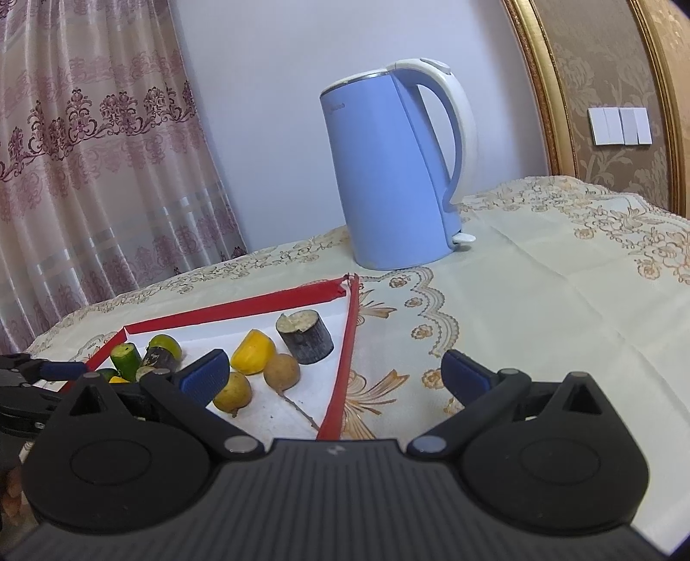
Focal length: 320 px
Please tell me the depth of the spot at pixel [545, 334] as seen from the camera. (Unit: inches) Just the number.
7.5
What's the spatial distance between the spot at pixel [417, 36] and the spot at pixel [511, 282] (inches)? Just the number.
32.2
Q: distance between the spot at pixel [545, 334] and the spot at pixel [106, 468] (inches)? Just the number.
9.6
